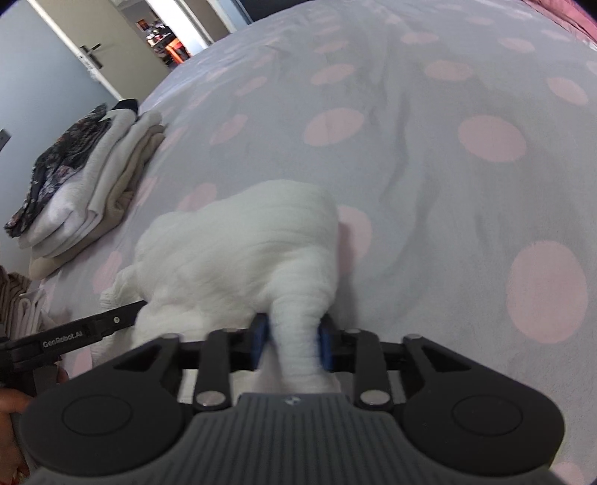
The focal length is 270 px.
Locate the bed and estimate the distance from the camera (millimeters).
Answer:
[249,162], 313 millimeters

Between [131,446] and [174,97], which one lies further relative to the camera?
[174,97]

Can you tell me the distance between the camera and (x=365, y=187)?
0.222m

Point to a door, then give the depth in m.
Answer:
(118, 46), 1.395 m

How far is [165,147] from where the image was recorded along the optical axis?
1.575 feet

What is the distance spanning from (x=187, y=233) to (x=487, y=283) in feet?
0.614

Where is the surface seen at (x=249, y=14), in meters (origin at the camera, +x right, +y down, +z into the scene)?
(-0.360, -1.894, 1.636)

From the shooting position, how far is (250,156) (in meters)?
0.318

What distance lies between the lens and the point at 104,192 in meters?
0.362

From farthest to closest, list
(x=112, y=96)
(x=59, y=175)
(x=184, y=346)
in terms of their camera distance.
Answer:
(x=112, y=96), (x=59, y=175), (x=184, y=346)

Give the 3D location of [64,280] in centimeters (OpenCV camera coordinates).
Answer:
(-47.7, 6.6, 43.3)

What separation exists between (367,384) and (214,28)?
3963mm

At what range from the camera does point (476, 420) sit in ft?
0.137

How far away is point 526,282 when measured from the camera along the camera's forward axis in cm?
13.0

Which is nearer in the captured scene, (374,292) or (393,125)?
(374,292)

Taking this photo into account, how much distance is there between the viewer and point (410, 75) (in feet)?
0.927

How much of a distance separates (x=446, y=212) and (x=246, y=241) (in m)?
0.144

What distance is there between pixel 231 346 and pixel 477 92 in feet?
1.094

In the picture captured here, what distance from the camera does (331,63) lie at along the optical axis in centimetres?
37.9
